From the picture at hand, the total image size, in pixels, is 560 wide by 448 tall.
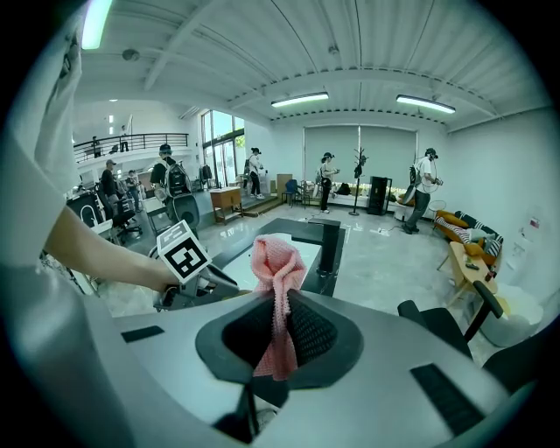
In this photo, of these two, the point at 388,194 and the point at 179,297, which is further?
the point at 388,194

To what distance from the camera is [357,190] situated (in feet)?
10.476

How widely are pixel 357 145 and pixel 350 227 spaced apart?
9.056 ft

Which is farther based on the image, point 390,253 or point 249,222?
point 249,222

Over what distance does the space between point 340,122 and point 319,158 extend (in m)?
1.320

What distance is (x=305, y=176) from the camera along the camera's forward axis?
14.681 feet

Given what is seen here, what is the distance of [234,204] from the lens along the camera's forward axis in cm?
313.6

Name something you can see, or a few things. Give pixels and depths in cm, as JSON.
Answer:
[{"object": "faucet", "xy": [327, 246], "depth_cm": 39.7}, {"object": "black counter", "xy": [282, 227], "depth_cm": 83.3}, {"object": "pink cloth", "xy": [277, 263], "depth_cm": 10.6}]

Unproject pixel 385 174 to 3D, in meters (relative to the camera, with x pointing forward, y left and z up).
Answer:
(3.256, -3.108, 1.515)

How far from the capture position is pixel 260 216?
3.400m

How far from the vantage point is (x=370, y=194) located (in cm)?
329.5

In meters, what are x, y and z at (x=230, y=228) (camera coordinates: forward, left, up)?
(2.773, 1.132, -0.090)

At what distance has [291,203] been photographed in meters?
4.320

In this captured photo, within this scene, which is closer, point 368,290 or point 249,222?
point 368,290

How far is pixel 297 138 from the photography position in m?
4.000

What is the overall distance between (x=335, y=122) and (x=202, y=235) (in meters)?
4.780

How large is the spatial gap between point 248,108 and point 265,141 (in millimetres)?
1513

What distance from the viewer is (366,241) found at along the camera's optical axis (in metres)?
2.123
